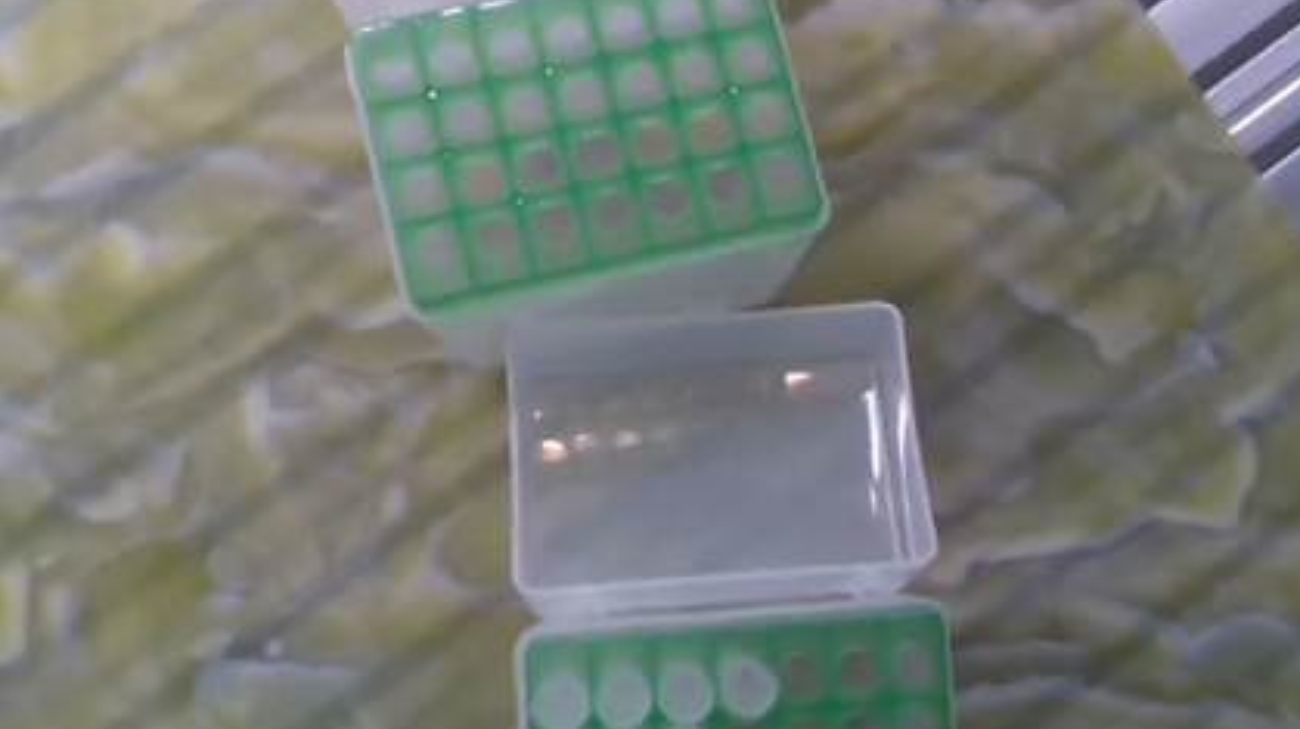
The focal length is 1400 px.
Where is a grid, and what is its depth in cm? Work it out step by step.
Location: (578, 110)
Endpoints: (377, 174), (792, 82)
Size in pixels = √((792 - 377)² + (174 - 82)²) = 425 px
Real size ≈ 12.1 cm
Distance = focal length × real size / size in pixels = 1400 × 12.1 / 425 = 39.9 cm
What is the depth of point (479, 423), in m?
0.528
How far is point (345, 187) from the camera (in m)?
0.528
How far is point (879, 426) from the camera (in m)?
0.525
